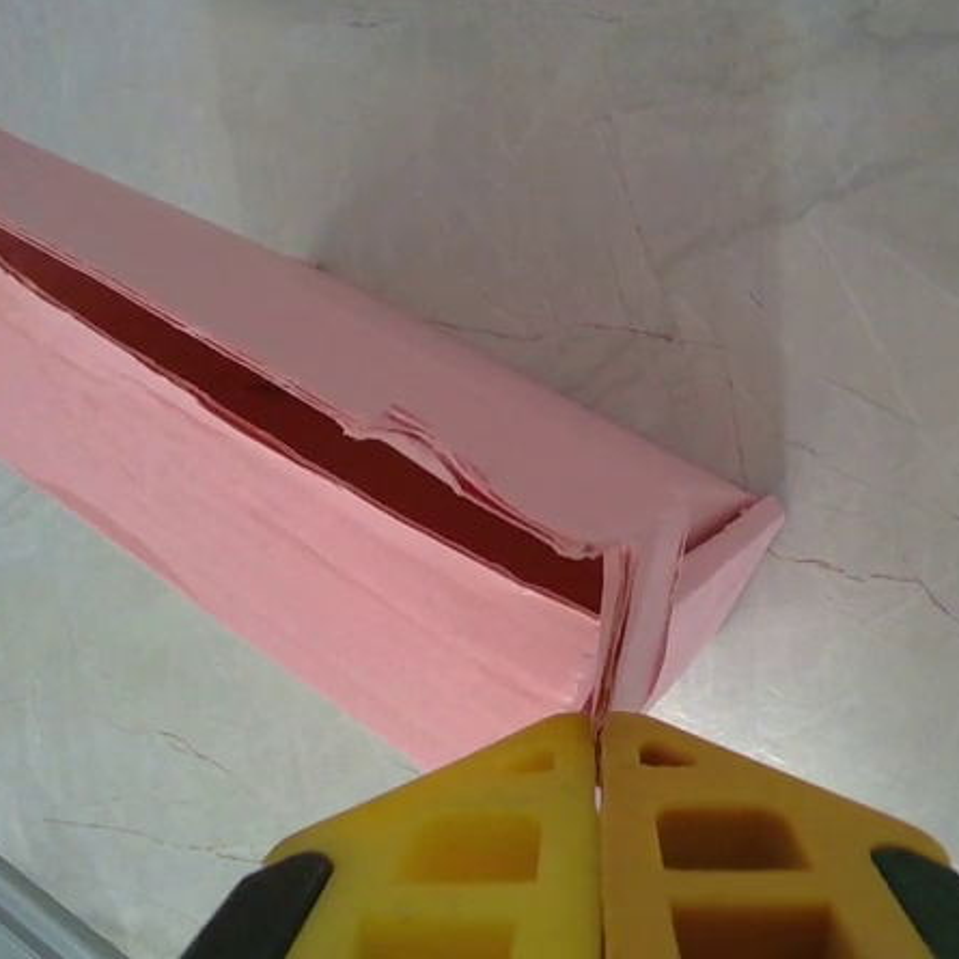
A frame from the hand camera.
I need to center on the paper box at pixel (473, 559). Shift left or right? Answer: left
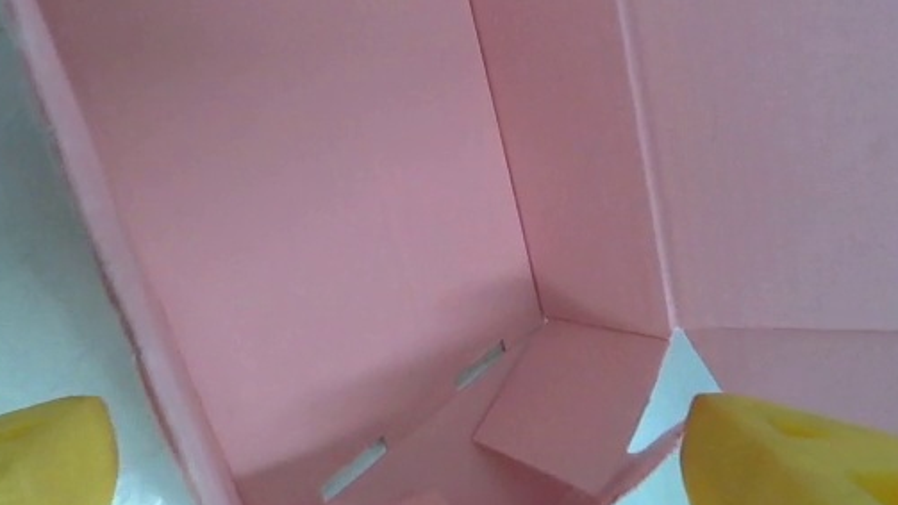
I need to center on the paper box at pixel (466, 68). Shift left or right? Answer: right
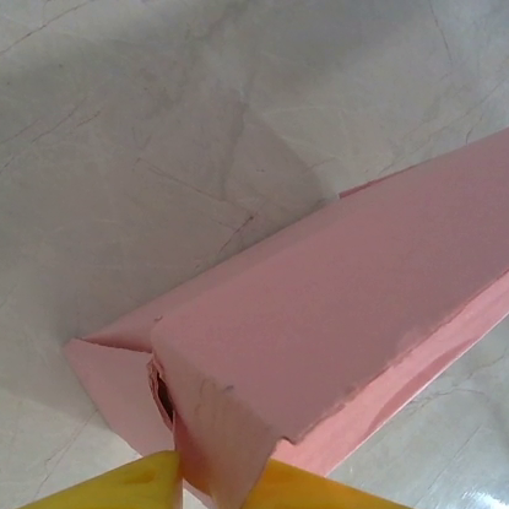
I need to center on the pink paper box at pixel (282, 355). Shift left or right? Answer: right
